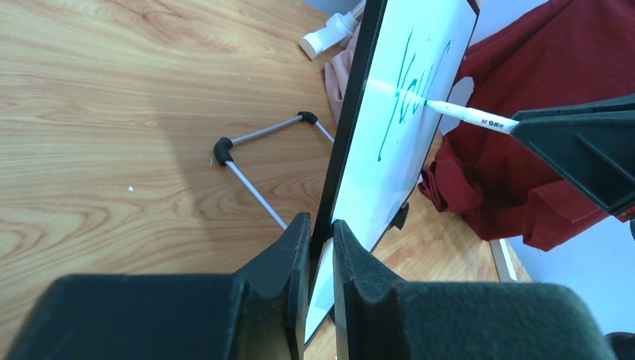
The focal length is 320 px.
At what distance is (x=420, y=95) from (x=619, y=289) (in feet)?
2.699

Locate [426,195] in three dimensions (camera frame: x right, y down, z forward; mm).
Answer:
(165, 19, 517)

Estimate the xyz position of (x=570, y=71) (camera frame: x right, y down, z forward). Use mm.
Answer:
(420, -189, 541)

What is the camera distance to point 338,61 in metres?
0.439

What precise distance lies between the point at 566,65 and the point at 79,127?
2.273ft

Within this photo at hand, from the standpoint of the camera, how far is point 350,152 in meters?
0.122

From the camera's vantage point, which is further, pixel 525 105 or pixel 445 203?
pixel 525 105

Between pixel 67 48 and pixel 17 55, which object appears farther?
pixel 67 48

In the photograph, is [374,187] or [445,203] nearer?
[374,187]

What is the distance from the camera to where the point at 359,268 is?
0.086 metres

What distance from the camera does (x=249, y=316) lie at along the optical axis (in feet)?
0.131

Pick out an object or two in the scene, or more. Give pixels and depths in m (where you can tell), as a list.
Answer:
- marker (471, 115): 0.225 m
- whiteboard (390, 172)

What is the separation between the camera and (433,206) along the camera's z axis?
518 millimetres

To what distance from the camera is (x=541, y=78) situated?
23.11 inches

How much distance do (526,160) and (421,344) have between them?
632 millimetres

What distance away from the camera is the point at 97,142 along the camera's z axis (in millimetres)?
189

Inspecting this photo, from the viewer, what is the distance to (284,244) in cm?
10.5

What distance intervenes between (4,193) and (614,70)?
0.702 meters
